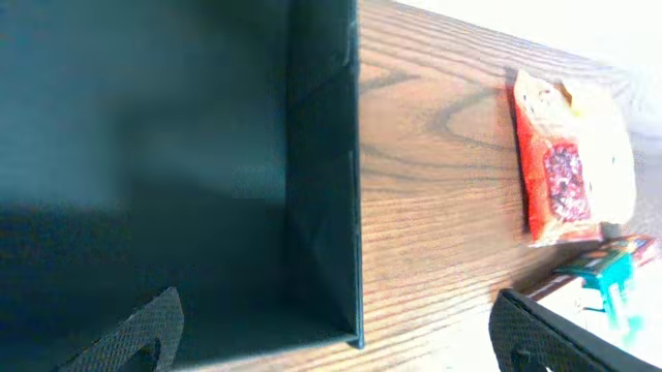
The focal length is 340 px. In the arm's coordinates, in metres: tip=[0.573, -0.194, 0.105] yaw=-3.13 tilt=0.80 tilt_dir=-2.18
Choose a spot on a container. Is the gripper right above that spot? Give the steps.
Container: at (180, 187)
Where the gripper would land: (230, 274)
Error right in the picture ≈ -0.029 m
Error up in the picture ≈ 0.047 m
Picture right, in the arm's axes = (cos(yaw), sin(yaw)) = (cos(-3.13), sin(-3.13)) = (-1.000, -0.012)
Picture up, in the arm's axes = (-sin(yaw), cos(yaw)) = (0.012, -1.000)
Move = error right × picture right + error up × picture up = -0.029 × (-1.000, -0.012) + 0.047 × (0.012, -1.000) = (0.030, -0.047) m
Goal = tip + move = (0.573, -0.194) + (0.030, -0.047) = (0.603, -0.241) m
Length of the move = √(0.030² + (-0.047)²) = 0.056 m
Lined up (within 0.02 m)? 0.056 ≥ 0.02, so no
